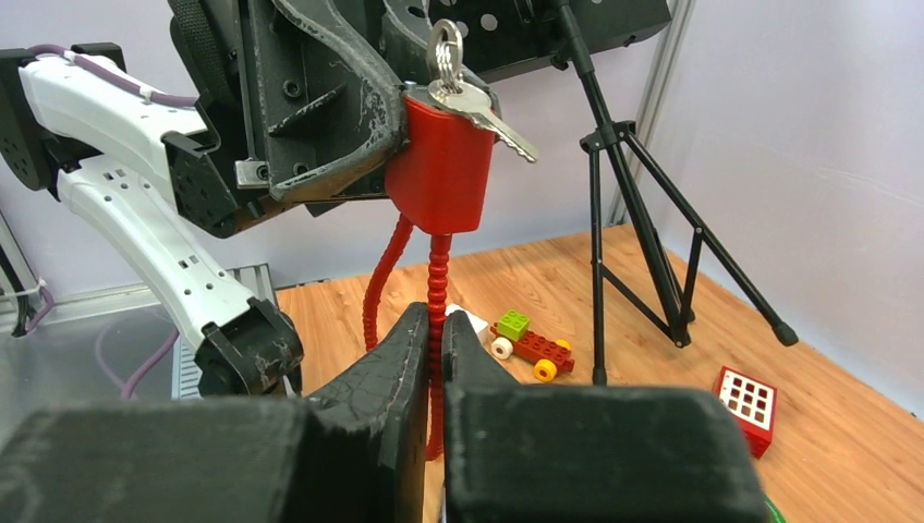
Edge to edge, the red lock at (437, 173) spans 2.5 cm.
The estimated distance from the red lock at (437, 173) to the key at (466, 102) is 1.7 cm.
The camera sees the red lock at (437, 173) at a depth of 11.0 cm.
